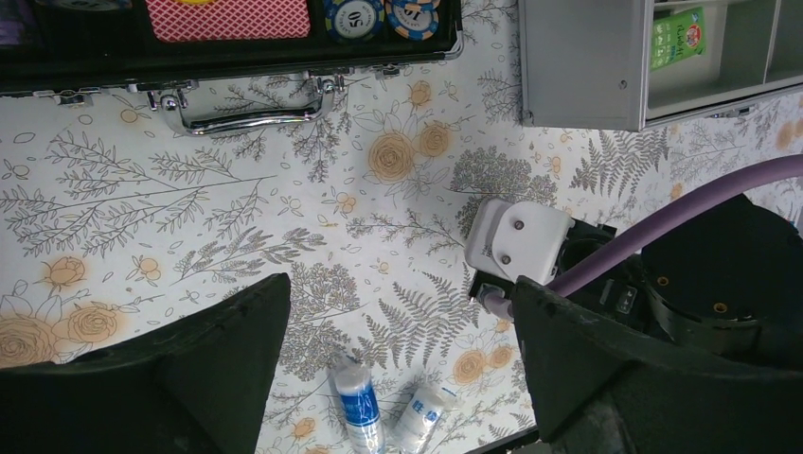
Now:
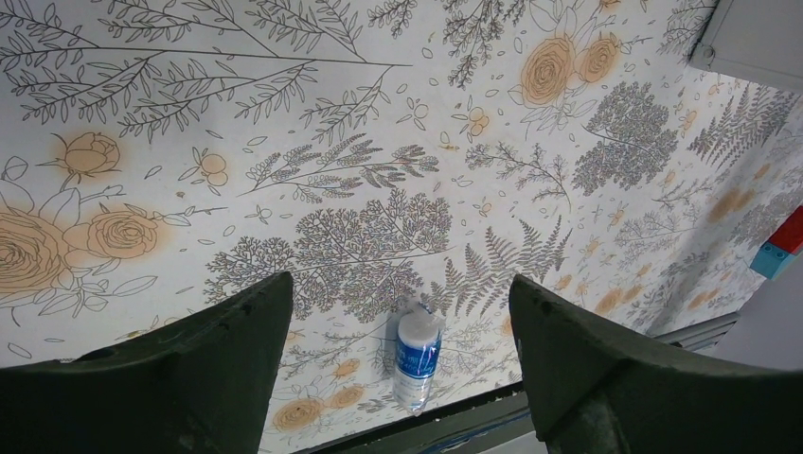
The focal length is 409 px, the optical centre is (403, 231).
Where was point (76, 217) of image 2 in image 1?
[59, 315]
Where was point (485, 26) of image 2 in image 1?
[324, 139]
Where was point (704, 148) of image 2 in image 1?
[589, 184]
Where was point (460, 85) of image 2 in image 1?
[320, 180]
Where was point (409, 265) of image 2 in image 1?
[330, 324]
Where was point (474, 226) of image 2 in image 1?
[379, 283]
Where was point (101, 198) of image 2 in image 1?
[75, 299]
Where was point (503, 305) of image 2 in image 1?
[445, 354]
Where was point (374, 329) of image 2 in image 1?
[318, 387]
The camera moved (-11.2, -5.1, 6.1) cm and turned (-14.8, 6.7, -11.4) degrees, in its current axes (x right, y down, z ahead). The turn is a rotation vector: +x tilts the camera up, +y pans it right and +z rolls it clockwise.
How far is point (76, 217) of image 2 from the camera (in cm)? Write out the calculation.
Match in image 1: (59, 315)
Lens distortion: small
Corrected for the turn = (59, 315) rotated by (14.8, -6.7, 11.4) degrees = (-33, 129)
Parallax in x = -33 − 76 = -109 px
Pixels from centre = -33 − 403 = -436 px
Depth = (focal length × move right − pixels from centre × move ahead) / parallax = (409 × (-11.2) − (-436) × 6.1) / (-109) = (-4580.8 − (-2659.6)) / (-109) = -1921.2 / (-109) = 17.6 cm
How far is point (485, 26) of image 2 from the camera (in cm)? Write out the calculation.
Match in image 1: (324, 139)
Lens distortion: small
Corrected for the turn = (324, 139) rotated by (14.8, -6.7, 11.4) degrees = (296, -8)
Parallax in x = 296 − 485 = -189 px
Pixels from centre = 296 − 403 = -107 px
Depth = (focal length × move right − pixels from centre × move ahead) / parallax = (409 × (-11.2) − (-107) × 6.1) / (-189) = (-4580.8 − (-652.7)) / (-189) = -3928.1 / (-189) = 20.8 cm
